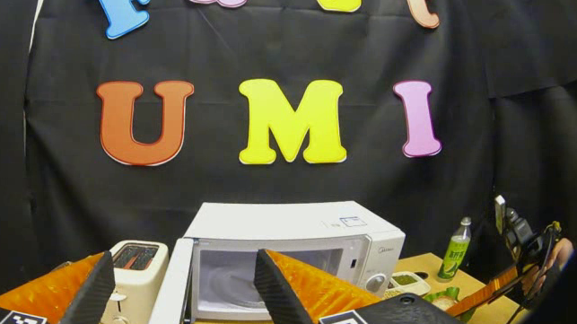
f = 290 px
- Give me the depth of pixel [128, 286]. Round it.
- It's 36 centimetres away.
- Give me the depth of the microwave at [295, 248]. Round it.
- It's 45 centimetres away.
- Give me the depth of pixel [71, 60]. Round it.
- It's 63 centimetres away.
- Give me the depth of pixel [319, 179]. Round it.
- It's 86 centimetres away.
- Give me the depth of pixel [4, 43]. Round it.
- It's 43 centimetres away.
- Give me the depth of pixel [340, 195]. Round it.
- It's 87 centimetres away.
